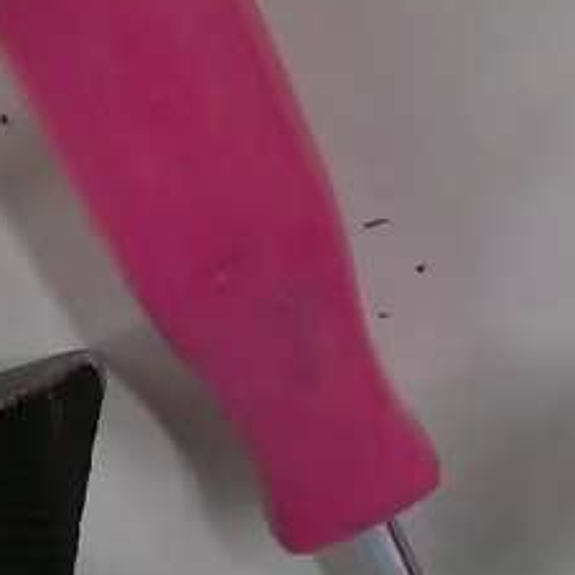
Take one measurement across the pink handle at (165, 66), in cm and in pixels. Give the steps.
True span ≈ 1.9 cm
Endpoints: (48, 130), (258, 16)
Span in pixels = √((258 - 48)² + (130 - 16)²) = 239 px
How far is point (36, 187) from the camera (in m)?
0.093
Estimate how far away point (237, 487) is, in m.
0.107
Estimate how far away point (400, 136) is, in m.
0.097
